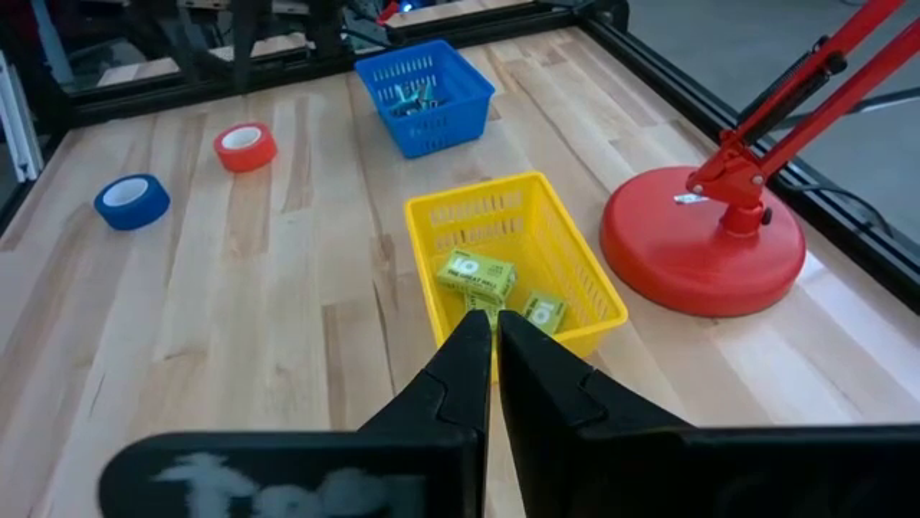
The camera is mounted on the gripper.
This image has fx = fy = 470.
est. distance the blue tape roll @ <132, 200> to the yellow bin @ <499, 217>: 34.8 centimeters
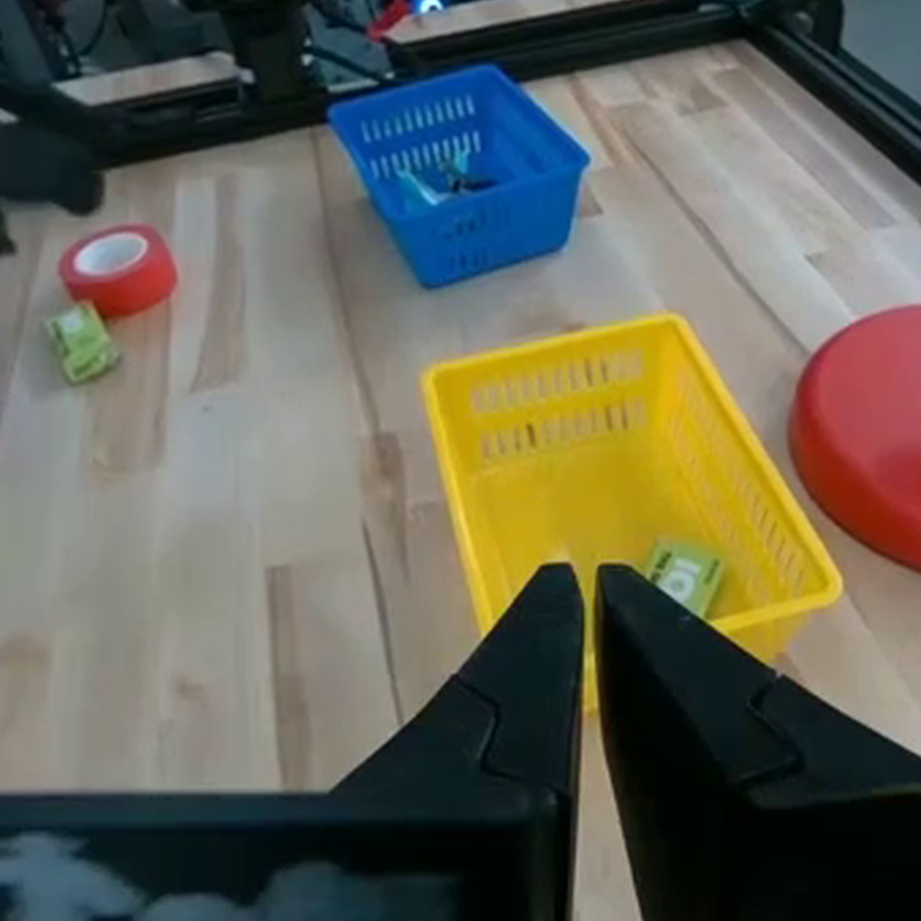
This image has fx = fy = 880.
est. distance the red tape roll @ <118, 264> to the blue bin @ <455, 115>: 22.2 centimeters
